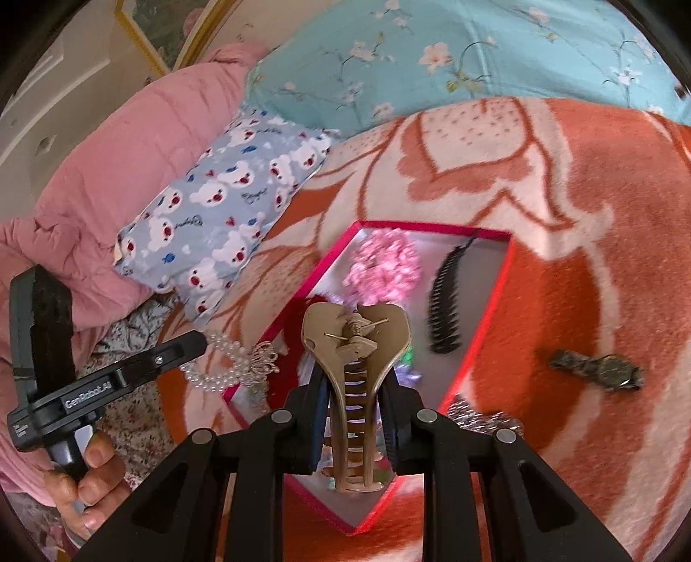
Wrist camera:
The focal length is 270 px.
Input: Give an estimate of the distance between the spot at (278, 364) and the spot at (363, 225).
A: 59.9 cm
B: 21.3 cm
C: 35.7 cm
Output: B
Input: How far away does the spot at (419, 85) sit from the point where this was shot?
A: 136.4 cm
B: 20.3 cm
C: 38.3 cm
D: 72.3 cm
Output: C
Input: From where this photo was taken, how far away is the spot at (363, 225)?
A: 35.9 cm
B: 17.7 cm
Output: A
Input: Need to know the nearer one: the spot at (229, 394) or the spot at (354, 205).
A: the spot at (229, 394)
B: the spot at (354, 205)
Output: A
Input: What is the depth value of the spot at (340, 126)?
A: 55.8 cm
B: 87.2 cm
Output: A
